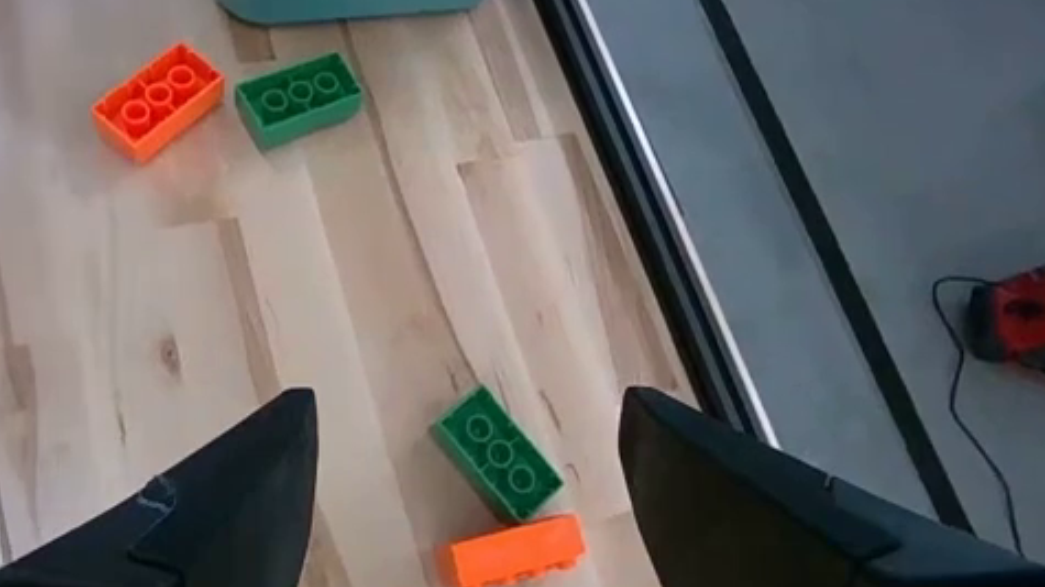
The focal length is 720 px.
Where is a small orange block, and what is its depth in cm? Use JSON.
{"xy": [166, 97], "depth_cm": 37.8}
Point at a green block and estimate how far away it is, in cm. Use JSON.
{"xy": [489, 447], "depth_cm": 35.1}
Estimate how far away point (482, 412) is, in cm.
35.9
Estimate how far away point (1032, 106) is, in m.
1.97
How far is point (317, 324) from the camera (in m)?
0.37
